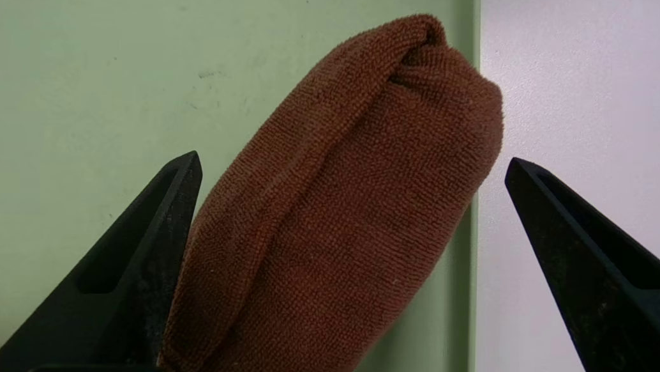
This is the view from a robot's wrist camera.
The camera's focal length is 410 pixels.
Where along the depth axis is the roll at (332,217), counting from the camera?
Approximately 4.3 in.
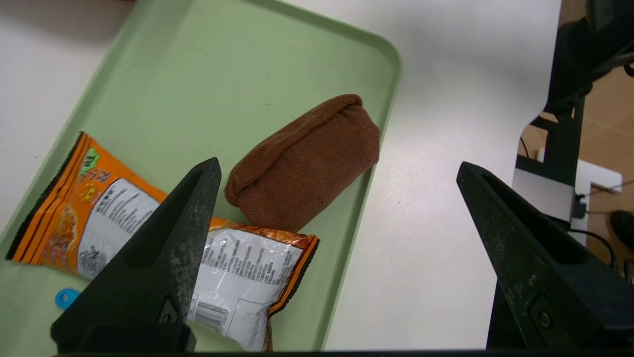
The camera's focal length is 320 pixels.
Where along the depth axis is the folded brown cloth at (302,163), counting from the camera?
Approximately 9.1 in.
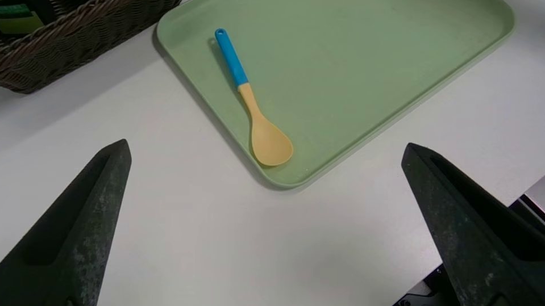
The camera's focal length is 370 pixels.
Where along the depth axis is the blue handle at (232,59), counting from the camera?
Approximately 16.4 in.
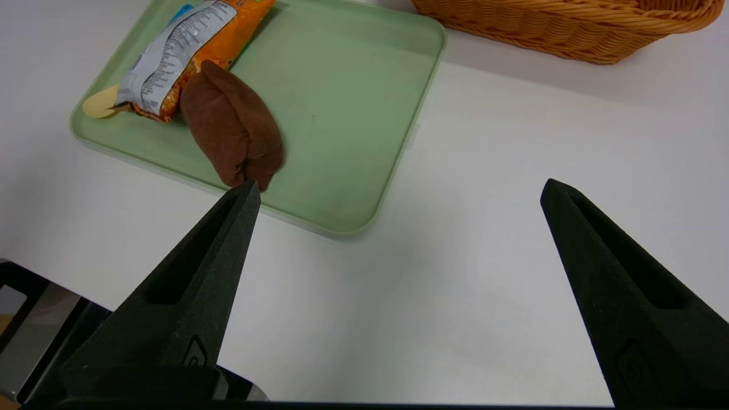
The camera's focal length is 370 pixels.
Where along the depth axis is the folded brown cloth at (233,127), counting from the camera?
Approximately 12.6 in.
